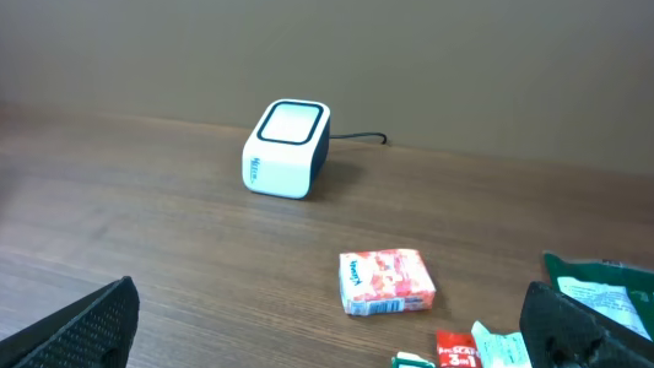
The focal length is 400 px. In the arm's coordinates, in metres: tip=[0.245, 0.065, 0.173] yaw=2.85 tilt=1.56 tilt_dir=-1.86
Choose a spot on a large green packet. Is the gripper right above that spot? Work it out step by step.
Large green packet: pixel (641, 296)
Spot straight below the gripper: below the picture
Offset right in the picture ~ 0.263 m
Offset up in the picture ~ 0.179 m
Picture right, in the arm's axes = (cos(yaw), sin(yaw)) = (cos(2.85), sin(2.85)) = (-0.958, 0.287)
Picture up, in the arm's axes = (-sin(yaw), cos(yaw)) = (-0.287, -0.958)
Move = offset right * picture right + offset up * picture up = 0.263 * (-0.958, 0.287) + 0.179 * (-0.287, -0.958) = (-0.303, -0.096) m
Target = tip + move = (0.245, 0.065) + (-0.303, -0.096) = (-0.058, -0.031) m
Length of the move = sqrt((-0.303)**2 + (-0.096)**2) = 0.318 m
Lined up (within 0.02 m)? 0.318 >= 0.02, so no
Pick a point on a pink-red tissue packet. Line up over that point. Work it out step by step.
Pink-red tissue packet: pixel (388, 281)
Spot straight below the gripper: below the picture
Offset right in the picture ~ 0.049 m
Offset up in the picture ~ 0.182 m
Picture right, in the arm's axes = (cos(yaw), sin(yaw)) = (cos(2.85), sin(2.85)) = (-0.958, 0.287)
Picture up, in the arm's axes = (-sin(yaw), cos(yaw)) = (-0.287, -0.958)
Move = offset right * picture right + offset up * picture up = 0.049 * (-0.958, 0.287) + 0.182 * (-0.287, -0.958) = (-0.099, -0.160) m
Target = tip + move = (0.245, 0.065) + (-0.099, -0.160) = (0.146, -0.095) m
Length of the move = sqrt((-0.099)**2 + (-0.160)**2) = 0.188 m
Lined up before moving (within 0.02 m)? 0.188 >= 0.02, so no
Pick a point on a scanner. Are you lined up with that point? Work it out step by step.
Scanner: pixel (287, 149)
Spot straight below the gripper: below the picture
Offset right in the picture ~ -0.052 m
Offset up in the picture ~ 0.368 m
Picture right, in the arm's axes = (cos(yaw), sin(yaw)) = (cos(2.85), sin(2.85)) = (-0.958, 0.287)
Picture up, in the arm's axes = (-sin(yaw), cos(yaw)) = (-0.287, -0.958)
Move = offset right * picture right + offset up * picture up = -0.052 * (-0.958, 0.287) + 0.368 * (-0.287, -0.958) = (-0.056, -0.367) m
Target = tip + move = (0.245, 0.065) + (-0.056, -0.367) = (0.189, -0.302) m
Length of the move = sqrt((-0.056)**2 + (-0.367)**2) = 0.371 m
Lined up (within 0.02 m)? 0.371 >= 0.02, so no
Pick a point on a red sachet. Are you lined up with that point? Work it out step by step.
Red sachet: pixel (459, 351)
Spot straight below the gripper: below the picture
Offset right in the picture ~ 0.097 m
Offset up in the picture ~ 0.130 m
Picture right, in the arm's axes = (cos(yaw), sin(yaw)) = (cos(2.85), sin(2.85)) = (-0.958, 0.287)
Picture up, in the arm's axes = (-sin(yaw), cos(yaw)) = (-0.287, -0.958)
Move = offset right * picture right + offset up * picture up = 0.097 * (-0.958, 0.287) + 0.130 * (-0.287, -0.958) = (-0.130, -0.097) m
Target = tip + move = (0.245, 0.065) + (-0.130, -0.097) = (0.115, -0.032) m
Length of the move = sqrt((-0.130)**2 + (-0.097)**2) = 0.162 m
Lined up (within 0.02 m)? 0.162 >= 0.02, so no
